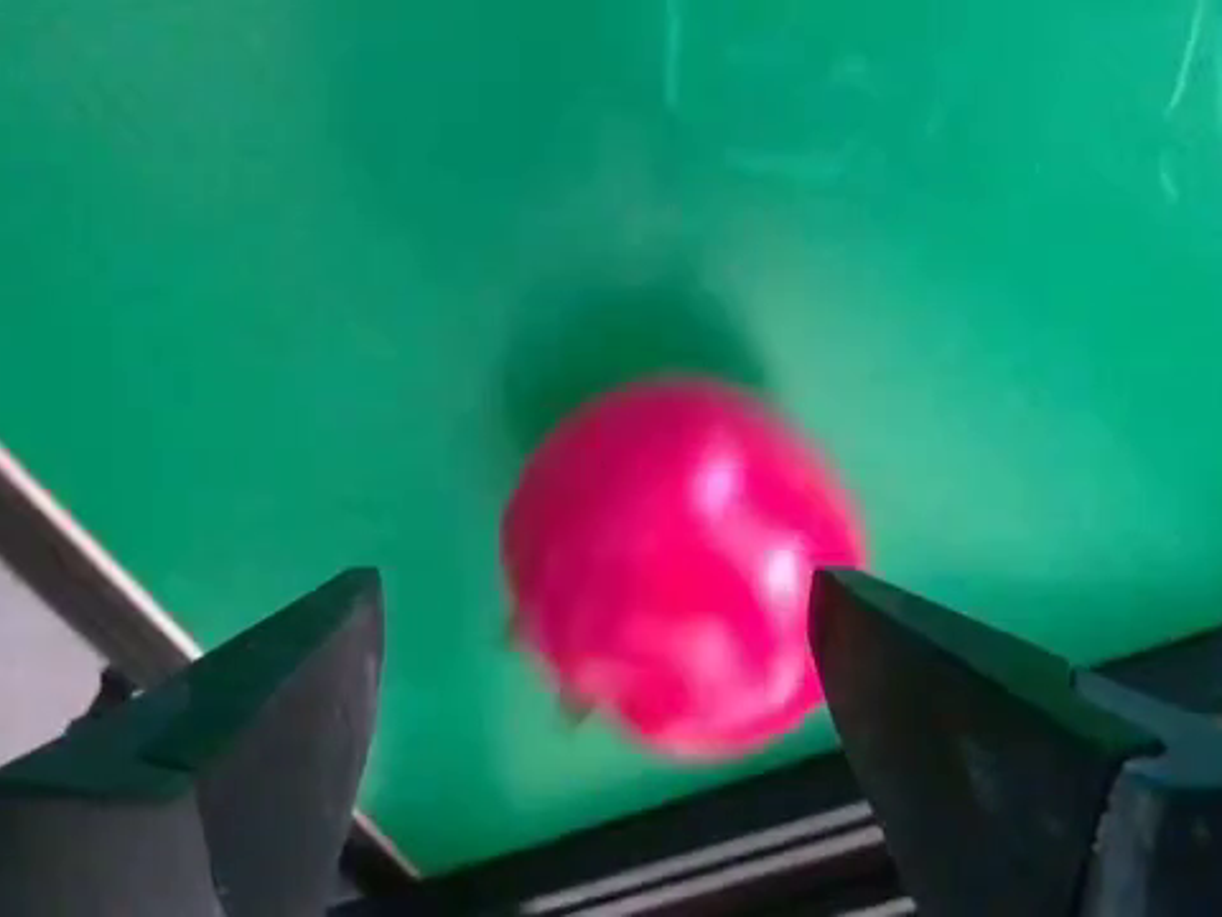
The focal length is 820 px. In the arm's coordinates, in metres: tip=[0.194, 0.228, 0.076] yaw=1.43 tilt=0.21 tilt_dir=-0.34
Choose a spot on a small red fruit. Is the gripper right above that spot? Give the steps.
Small red fruit: pixel (673, 599)
Going straight down, the gripper lands at: (608, 401)
Error right in the picture ≈ 0.013 m
Error up in the picture ≈ -0.024 m
Picture right, in the arm's axes = (cos(yaw), sin(yaw)) = (cos(1.43), sin(1.43)) = (0.140, 0.990)
Picture up, in the arm's axes = (-sin(yaw), cos(yaw)) = (-0.990, 0.140)
Move = error right × picture right + error up × picture up = 0.013 × (0.140, 0.990) + (-0.024) × (-0.990, 0.140) = (0.026, 0.010) m
Goal = tip + move = (0.194, 0.228) + (0.026, 0.010) = (0.220, 0.238) m
Distance to move = √(0.026² + 0.010²) = 0.028 m
Lined up (within 0.02 m)? 0.028 ≥ 0.02, so no
